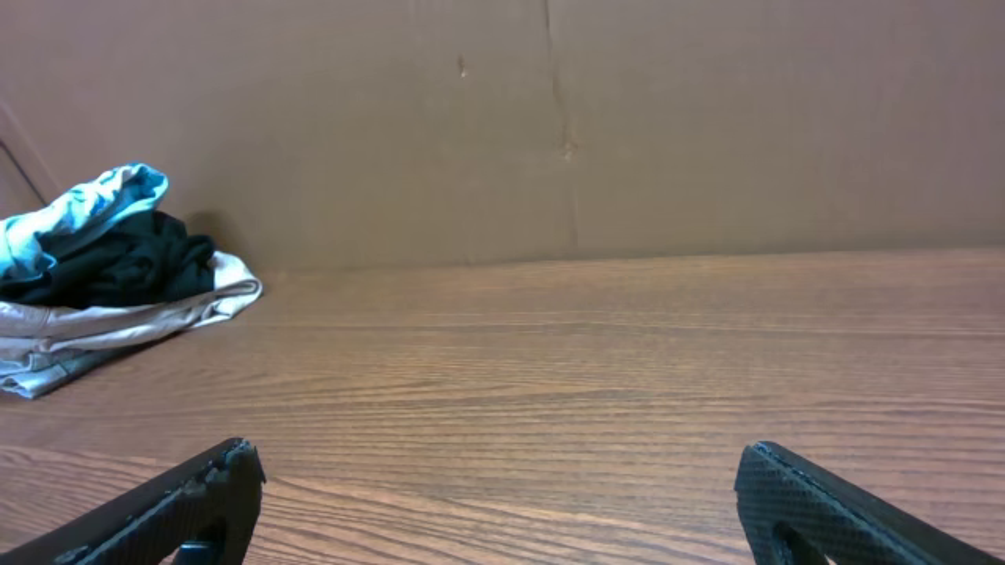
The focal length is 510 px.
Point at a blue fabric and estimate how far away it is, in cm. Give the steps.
Position in the image: (43, 234)
Opposite edges: (66, 192), (90, 241)
Apparent size = √((90 - 66)² + (241 - 192)²) = 55 px
Actual size ≈ 6.1 cm
Distance from the camera = focal length × actual size / apparent size = 510 × 6.1 / 55 = 56.6 cm
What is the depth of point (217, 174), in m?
0.714
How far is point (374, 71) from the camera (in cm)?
58.5
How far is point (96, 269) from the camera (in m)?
0.555
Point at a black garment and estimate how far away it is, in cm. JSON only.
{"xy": [142, 266], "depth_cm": 57.0}
